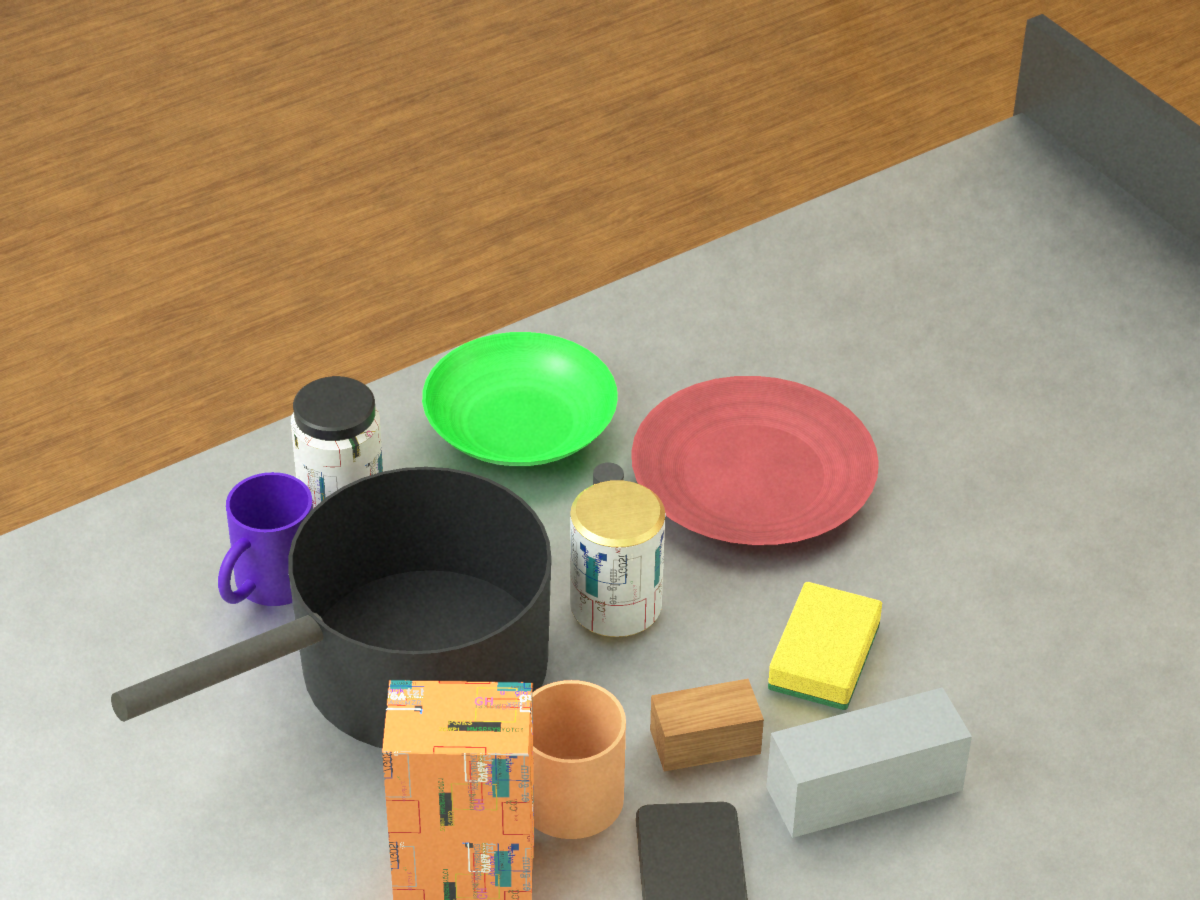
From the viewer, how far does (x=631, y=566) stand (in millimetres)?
1987

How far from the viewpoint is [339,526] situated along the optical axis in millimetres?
2020

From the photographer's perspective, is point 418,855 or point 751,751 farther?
point 751,751

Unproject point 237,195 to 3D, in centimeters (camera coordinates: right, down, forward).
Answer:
(-53.5, -37.6, 378.2)

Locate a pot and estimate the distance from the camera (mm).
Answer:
(396, 594), 2072 mm

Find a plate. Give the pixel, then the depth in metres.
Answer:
(755, 460), 2.192 metres

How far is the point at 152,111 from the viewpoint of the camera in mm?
3934

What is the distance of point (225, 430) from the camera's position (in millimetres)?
3407

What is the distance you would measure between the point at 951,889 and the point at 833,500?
40.0cm

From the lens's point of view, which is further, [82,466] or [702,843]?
[82,466]

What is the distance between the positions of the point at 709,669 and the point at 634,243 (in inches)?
68.99

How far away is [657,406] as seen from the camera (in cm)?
221.4

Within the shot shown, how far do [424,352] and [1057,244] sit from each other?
1.30 meters

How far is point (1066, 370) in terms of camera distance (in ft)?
7.50

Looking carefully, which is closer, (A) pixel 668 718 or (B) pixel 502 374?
(A) pixel 668 718

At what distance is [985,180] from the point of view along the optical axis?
2.49 m

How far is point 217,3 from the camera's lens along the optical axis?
163.54 inches

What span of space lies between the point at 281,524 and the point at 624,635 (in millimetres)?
298

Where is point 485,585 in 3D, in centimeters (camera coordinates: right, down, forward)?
(-9.3, 11.0, 208.0)
